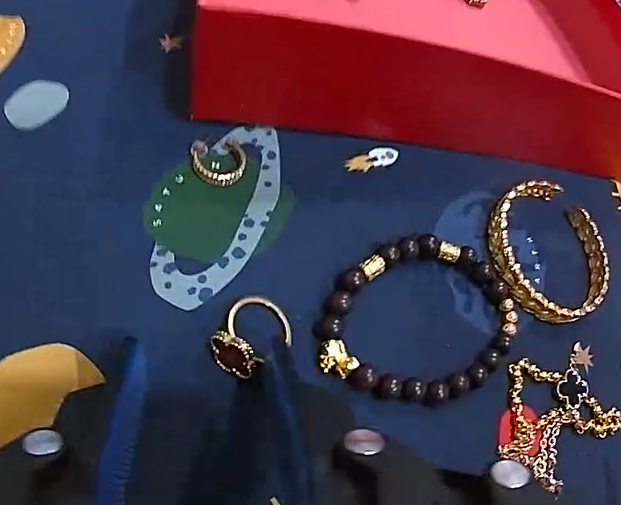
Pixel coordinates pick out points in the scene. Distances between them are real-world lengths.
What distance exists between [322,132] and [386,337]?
78 millimetres

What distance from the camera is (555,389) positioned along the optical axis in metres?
0.158

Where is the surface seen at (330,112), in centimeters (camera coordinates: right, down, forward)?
(0.8, -4.8, 16.7)

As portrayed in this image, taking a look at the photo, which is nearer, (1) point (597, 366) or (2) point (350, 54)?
(2) point (350, 54)

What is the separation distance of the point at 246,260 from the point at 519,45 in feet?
0.703

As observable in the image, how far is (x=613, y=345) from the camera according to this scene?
175 mm

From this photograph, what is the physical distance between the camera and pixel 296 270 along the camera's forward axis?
0.493ft

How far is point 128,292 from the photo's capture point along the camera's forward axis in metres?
0.133

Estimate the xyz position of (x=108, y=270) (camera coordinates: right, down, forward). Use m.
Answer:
(-0.058, 0.006, 0.134)

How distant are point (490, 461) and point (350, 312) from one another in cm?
6.8

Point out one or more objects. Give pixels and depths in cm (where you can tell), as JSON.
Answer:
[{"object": "gold bangle", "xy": [550, 261]}, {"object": "red tray", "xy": [439, 87], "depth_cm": 15.7}, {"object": "beaded bracelet", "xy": [420, 316]}, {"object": "dark-stone ring", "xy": [249, 338]}, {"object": "gold chain", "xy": [561, 413]}, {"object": "small gold ring", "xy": [216, 164]}]

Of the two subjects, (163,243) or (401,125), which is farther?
(401,125)

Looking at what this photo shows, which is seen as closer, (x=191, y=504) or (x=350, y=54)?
(x=191, y=504)

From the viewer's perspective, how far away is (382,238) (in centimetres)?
16.4

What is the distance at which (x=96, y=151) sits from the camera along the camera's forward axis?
0.494 feet

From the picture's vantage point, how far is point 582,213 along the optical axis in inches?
7.52

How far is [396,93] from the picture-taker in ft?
0.520

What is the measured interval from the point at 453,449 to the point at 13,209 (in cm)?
15.6
